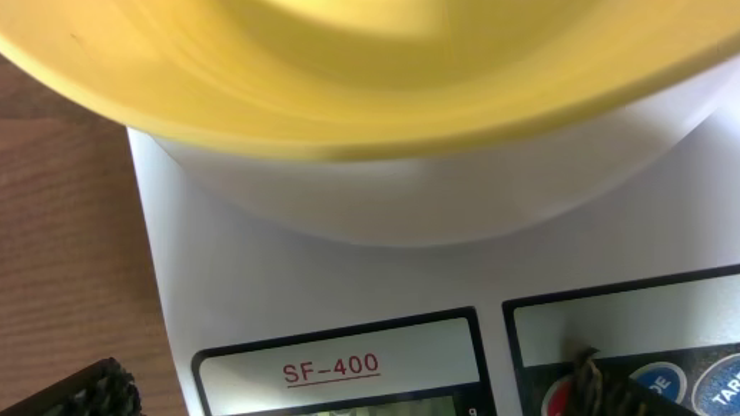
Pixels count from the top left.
[request] Sideways and up-down adjustment to point the claw at the white scale seen at (251, 299)? In inches, please.
[reply] left by 0.9 inches, up by 0.4 inches
[request] how far till the fingertips are even with the white scale seen at (251, 299)
In inches, please.
[reply] about 0.7 inches
[request] Shift the hand to face the pale-yellow bowl seen at (351, 56): how much over and up or down? In inches, please.
[reply] right by 0.0 inches, up by 2.5 inches
[request] How far is the pale-yellow bowl seen at (351, 56) in front of your fingers, counting only the gripper's forward direction? In inches, please.
[reply] about 0.8 inches
